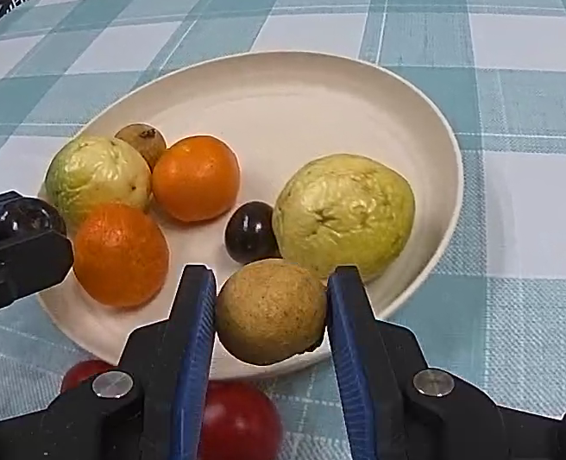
In this image, the depth of the brown round fruit at column 270, row 311 is roughly 112 mm.
In this image, the depth of point column 508, row 220 is roughly 217 mm.
In this image, the depth of point column 502, row 364 is roughly 175 mm.
In this image, the depth of point column 447, row 428 is roughly 71 mm.
In this image, the depth of point column 18, row 381 is roughly 202 mm.
In this image, the depth of point column 390, row 9 is roughly 359 mm.
The distance from the camera to point column 370, row 191 is 177 mm.
